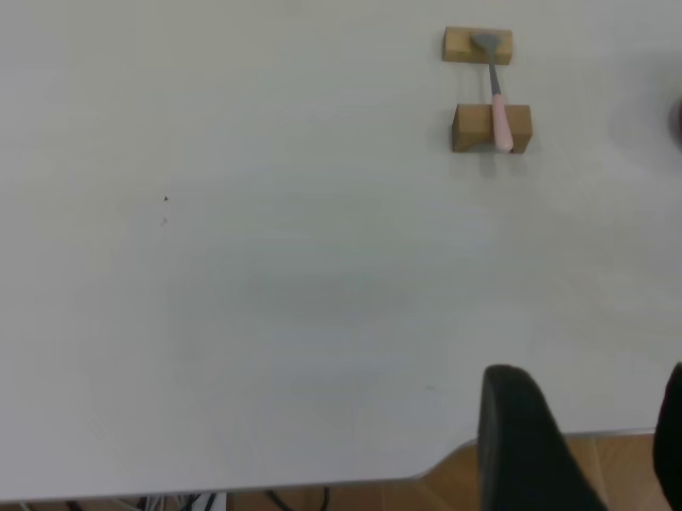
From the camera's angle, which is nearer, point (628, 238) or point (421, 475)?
point (421, 475)

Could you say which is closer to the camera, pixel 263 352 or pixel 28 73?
pixel 263 352

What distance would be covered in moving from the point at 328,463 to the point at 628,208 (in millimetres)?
311

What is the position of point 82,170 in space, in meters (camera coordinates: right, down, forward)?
(-0.220, -0.077, 0.545)

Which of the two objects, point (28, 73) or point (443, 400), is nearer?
point (443, 400)

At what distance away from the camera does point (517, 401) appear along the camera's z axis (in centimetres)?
10.8

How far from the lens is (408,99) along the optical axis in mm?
577

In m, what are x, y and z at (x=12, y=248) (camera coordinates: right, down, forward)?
(-0.262, -0.011, 0.515)

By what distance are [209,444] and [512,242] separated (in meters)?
0.274

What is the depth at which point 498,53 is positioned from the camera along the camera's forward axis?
572 mm

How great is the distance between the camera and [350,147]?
55.5 cm

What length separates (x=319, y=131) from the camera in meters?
0.563

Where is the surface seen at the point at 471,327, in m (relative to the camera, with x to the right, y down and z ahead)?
(0.092, 0.048, 0.486)

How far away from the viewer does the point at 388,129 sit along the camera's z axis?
0.564 meters

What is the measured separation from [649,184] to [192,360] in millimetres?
389

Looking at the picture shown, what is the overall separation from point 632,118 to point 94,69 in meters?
0.475

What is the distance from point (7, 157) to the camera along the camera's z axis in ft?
1.809

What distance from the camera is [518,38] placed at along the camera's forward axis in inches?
23.85

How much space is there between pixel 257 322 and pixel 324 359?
0.058m

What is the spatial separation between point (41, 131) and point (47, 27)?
120 millimetres

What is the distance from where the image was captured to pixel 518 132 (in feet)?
1.684
